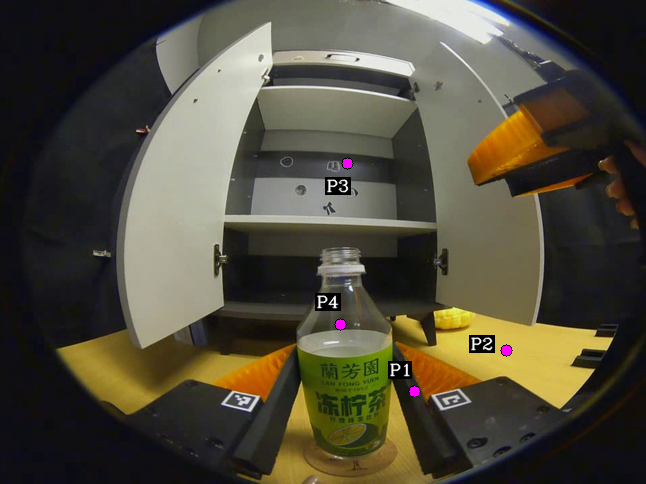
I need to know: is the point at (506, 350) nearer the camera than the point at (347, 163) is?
yes
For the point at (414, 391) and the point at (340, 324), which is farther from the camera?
The point at (340, 324) is farther.
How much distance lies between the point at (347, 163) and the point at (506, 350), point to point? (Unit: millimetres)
About 847 mm apart.
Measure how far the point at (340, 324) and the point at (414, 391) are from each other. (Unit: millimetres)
About 59 mm apart.
